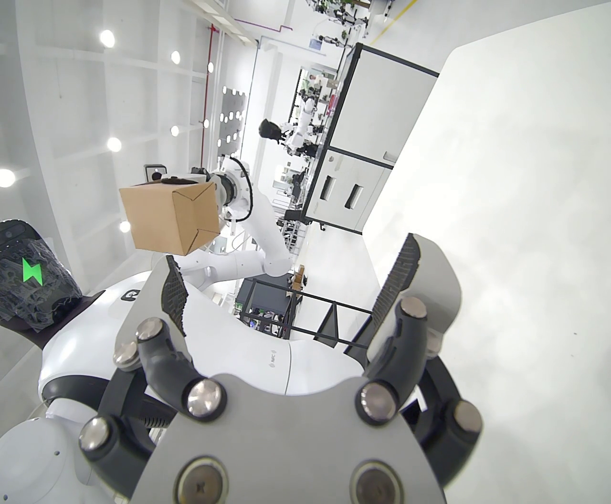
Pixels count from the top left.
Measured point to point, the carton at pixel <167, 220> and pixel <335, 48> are 6.83 m apart.
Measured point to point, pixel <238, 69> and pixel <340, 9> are 2.79 m apart.
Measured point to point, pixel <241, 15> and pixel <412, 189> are 7.42 m apart.
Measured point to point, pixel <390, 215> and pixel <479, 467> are 0.56 m apart.
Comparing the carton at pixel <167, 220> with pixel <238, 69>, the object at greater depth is pixel <238, 69>.
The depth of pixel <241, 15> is 5.21 m.
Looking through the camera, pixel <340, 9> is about 4.26 m away.
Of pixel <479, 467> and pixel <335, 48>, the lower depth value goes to pixel <479, 467>.
